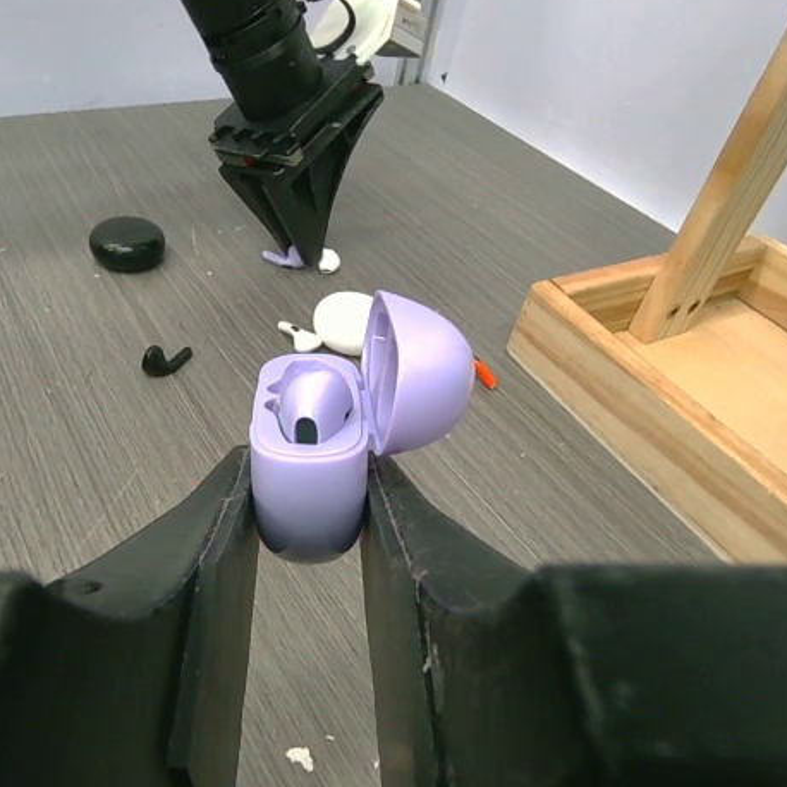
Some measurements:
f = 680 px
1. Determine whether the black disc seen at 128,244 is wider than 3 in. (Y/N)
N.
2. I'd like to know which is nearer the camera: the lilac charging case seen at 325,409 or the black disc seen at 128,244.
The lilac charging case.
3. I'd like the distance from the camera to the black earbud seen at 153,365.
14.6 in.
